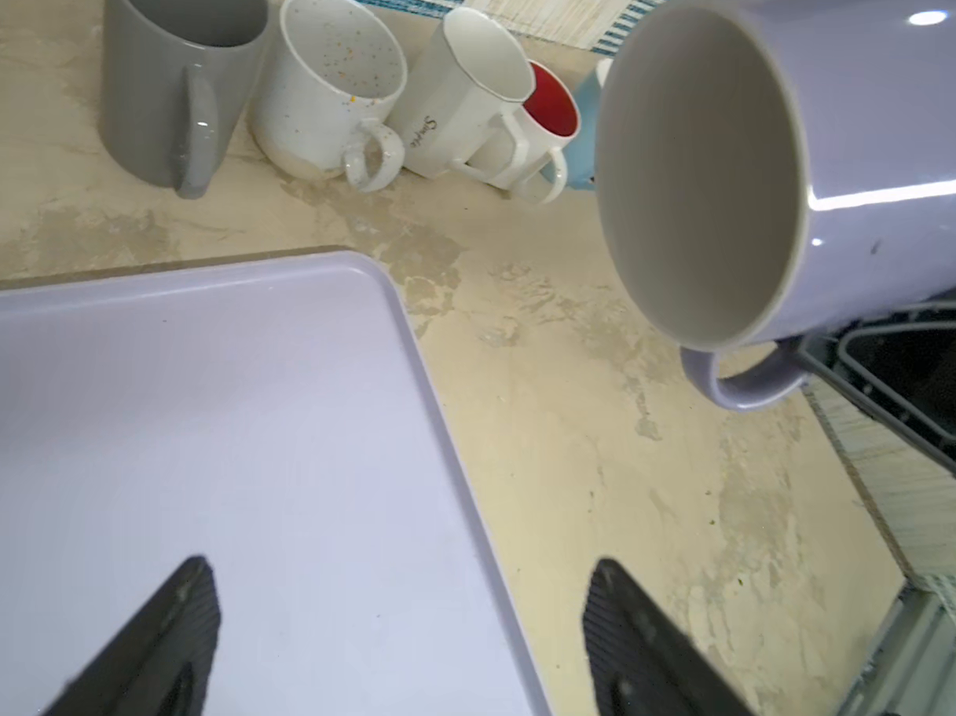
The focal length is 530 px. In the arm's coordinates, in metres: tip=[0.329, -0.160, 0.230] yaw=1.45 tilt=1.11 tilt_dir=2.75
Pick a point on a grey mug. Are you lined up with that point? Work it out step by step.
Grey mug: at (164, 77)
Where the gripper would land if it went straight down: (189, 635)
Offset right in the image ≈ -0.074 m
Offset up in the image ≈ 0.223 m
Image right, in the arm's axes = (cos(yaw), sin(yaw)) = (cos(1.45), sin(1.45)) = (0.121, 0.993)
Image up, in the arm's axes = (-sin(yaw), cos(yaw)) = (-0.993, 0.121)
Move = offset right · image right + offset up · image up = -0.074 · (0.121, 0.993) + 0.223 · (-0.993, 0.121) = (-0.230, -0.046) m
New position = tip + move = (0.329, -0.160) + (-0.230, -0.046) = (0.099, -0.206) m
Distance to move = √((-0.230)² + (-0.046)²) = 0.235 m
Lined up (within 0.02 m)? 0.235 ≥ 0.02, so no
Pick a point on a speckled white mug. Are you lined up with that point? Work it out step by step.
Speckled white mug: at (312, 118)
Where the gripper would land if it went straight down: (189, 635)
Offset right in the image ≈ 0.009 m
Offset up in the image ≈ 0.261 m
Image right, in the arm's axes = (cos(yaw), sin(yaw)) = (cos(1.45), sin(1.45)) = (0.121, 0.993)
Image up, in the arm's axes = (-sin(yaw), cos(yaw)) = (-0.993, 0.121)
Move = offset right · image right + offset up · image up = 0.009 · (0.121, 0.993) + 0.261 · (-0.993, 0.121) = (-0.258, 0.041) m
New position = tip + move = (0.329, -0.160) + (-0.258, 0.041) = (0.071, -0.119) m
Distance to move = √((-0.258)² + 0.041²) = 0.261 m
Lined up (within 0.02 m)? 0.261 ≥ 0.02, so no
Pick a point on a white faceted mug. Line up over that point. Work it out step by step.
White faceted mug: at (445, 110)
Where the gripper would land if it went straight down: (189, 635)
Offset right in the image ≈ 0.104 m
Offset up in the image ≈ 0.309 m
Image right, in the arm's axes = (cos(yaw), sin(yaw)) = (cos(1.45), sin(1.45)) = (0.121, 0.993)
Image up, in the arm's axes = (-sin(yaw), cos(yaw)) = (-0.993, 0.121)
Move = offset right · image right + offset up · image up = 0.104 · (0.121, 0.993) + 0.309 · (-0.993, 0.121) = (-0.294, 0.141) m
New position = tip + move = (0.329, -0.160) + (-0.294, 0.141) = (0.035, -0.019) m
Distance to move = √((-0.294)² + 0.141²) = 0.326 m
Already lined up (within 0.02 m)? 0.326 ≥ 0.02, so no
